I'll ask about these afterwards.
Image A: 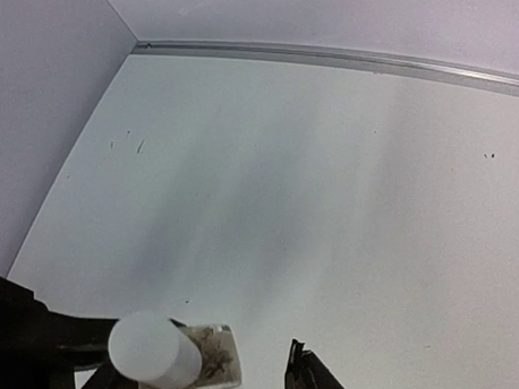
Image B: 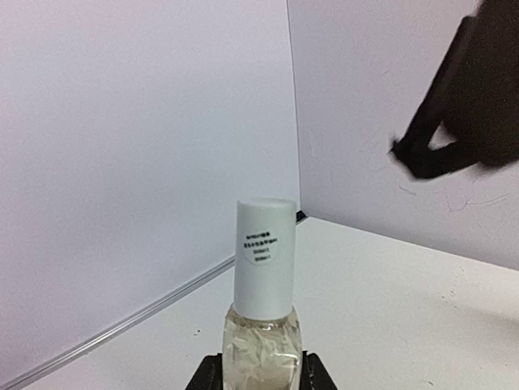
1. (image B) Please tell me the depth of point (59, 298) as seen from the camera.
Roughly 0.465 meters.
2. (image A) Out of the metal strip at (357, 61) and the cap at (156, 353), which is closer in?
The cap.
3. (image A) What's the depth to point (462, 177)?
Roughly 0.417 meters.
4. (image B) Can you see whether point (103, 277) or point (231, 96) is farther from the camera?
Point (231, 96).
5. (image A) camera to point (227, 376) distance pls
Roughly 0.109 meters.
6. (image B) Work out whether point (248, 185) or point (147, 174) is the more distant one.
Point (248, 185).
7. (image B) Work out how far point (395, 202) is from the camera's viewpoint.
Roughly 0.733 meters.
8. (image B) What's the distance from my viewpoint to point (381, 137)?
Roughly 0.707 meters.
